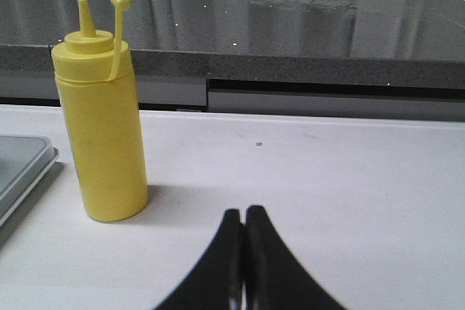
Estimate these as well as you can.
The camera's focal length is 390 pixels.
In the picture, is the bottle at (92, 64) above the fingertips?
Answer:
Yes
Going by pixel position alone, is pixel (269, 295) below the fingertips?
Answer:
Yes
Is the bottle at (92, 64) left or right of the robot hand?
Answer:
Left
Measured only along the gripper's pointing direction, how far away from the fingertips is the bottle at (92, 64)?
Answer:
Approx. 201 mm
